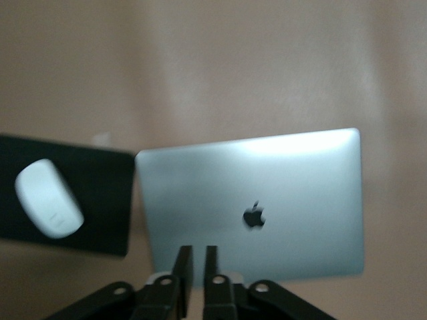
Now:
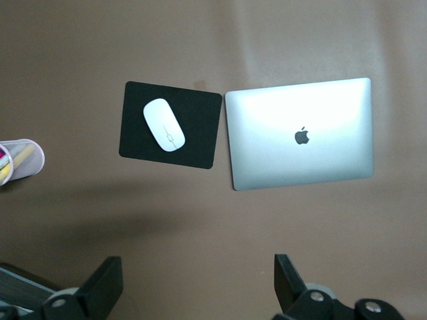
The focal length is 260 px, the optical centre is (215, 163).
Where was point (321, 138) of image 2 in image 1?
[284, 219]
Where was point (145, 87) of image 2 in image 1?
[20, 144]
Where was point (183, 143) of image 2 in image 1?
[80, 224]
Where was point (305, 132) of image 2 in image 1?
[260, 210]
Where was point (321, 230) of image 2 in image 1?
out of view
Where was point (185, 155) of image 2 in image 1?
[86, 240]
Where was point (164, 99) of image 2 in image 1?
[50, 161]
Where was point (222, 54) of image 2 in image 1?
[133, 93]
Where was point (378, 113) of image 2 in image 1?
[372, 180]
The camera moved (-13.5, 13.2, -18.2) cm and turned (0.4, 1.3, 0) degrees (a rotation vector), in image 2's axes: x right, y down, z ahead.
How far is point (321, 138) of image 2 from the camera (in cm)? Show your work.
Same point in image 1: (284, 219)
Lens distortion: small
Without the rotation = (284, 219) rotated by (-0.4, -1.3, 0) degrees = (278, 221)
Disparity in y = 221 − 138 = 83 px
Pixels from centre = 221 − 163 = 58 px
Depth = (focal length × move down − pixels from centre × move ahead) ÷ disparity = (260 × 13.2 − 58 × (-18.2)) ÷ 83 = (3432 − (-1055.6)) ÷ 83 = 4487.6 ÷ 83 = 54.1 cm
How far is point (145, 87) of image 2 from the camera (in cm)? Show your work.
Same point in image 1: (20, 144)
Lens distortion: small
Without the rotation = (20, 144) rotated by (-0.4, -1.3, 0) degrees = (11, 146)
Disparity in x = 11 − 145 = -134 px
Pixels from centre = 11 − 215 = -204 px
Depth = (focal length × move right − pixels from centre × move ahead) ÷ disparity = (260 × (-13.5) − (-204) × (-18.2)) ÷ (-134) = (-3510 − 3712.8) ÷ (-134) = -7222.8 ÷ (-134) = 53.9 cm
